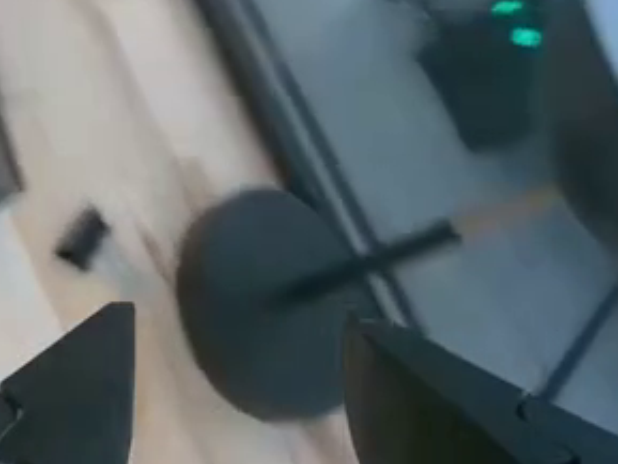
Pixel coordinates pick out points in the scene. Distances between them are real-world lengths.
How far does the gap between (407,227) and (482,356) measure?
475mm

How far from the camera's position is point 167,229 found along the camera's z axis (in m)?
0.425

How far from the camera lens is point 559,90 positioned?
0.296 meters

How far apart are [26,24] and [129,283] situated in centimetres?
17.1

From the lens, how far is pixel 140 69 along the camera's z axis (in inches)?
17.96

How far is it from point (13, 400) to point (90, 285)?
0.314 meters

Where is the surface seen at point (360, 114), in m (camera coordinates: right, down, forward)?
(0.160, -0.398, 2.412)

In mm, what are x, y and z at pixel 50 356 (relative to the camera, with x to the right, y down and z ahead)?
(-31, 15, 81)

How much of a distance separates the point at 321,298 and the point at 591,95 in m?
0.235

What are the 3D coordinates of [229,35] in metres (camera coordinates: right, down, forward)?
(-0.061, -0.150, 0.524)

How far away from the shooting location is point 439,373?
0.085 metres

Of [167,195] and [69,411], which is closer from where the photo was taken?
[69,411]

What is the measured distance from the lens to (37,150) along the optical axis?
14.66 inches

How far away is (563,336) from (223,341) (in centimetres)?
269.3

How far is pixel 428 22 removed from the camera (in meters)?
3.082

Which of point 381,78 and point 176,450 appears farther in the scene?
point 381,78

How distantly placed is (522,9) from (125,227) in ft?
8.531

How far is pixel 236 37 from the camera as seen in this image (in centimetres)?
52.5

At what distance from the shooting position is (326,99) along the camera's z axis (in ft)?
7.518

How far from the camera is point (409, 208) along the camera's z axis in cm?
241.6

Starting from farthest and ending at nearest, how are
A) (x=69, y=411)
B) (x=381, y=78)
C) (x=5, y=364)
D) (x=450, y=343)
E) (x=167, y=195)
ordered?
(x=381, y=78) > (x=450, y=343) > (x=167, y=195) > (x=5, y=364) > (x=69, y=411)

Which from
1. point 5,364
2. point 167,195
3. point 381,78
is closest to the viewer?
point 5,364

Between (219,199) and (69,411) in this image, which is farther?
(219,199)
